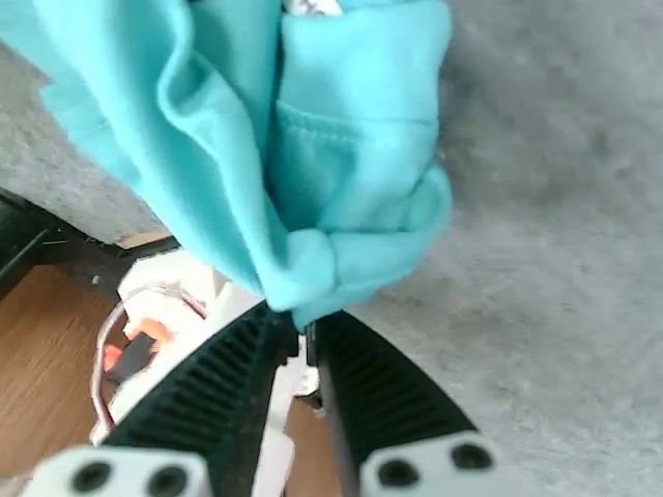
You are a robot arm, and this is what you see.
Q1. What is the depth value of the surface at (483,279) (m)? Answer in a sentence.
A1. Measured from the camera, the surface at (483,279) is 0.181 metres away.

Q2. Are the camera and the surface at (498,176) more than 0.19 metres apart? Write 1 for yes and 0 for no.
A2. 0

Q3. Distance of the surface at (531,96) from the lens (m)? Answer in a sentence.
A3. The surface at (531,96) appears at a camera distance of 0.132 metres.

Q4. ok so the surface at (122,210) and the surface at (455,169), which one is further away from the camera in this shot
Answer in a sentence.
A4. Of the surface at (122,210) and the surface at (455,169), the one with the larger depth is the surface at (122,210).

